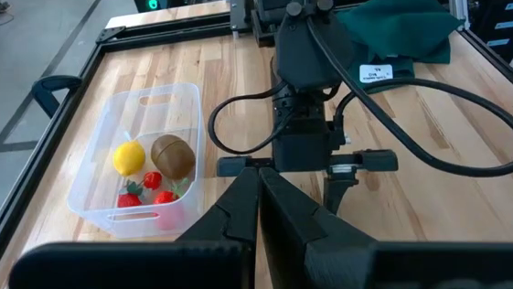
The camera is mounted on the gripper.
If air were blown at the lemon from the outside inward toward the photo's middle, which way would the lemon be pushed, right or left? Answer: right
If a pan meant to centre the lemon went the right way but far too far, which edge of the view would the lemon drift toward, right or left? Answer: right
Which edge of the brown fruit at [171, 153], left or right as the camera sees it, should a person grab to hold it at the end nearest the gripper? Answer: right
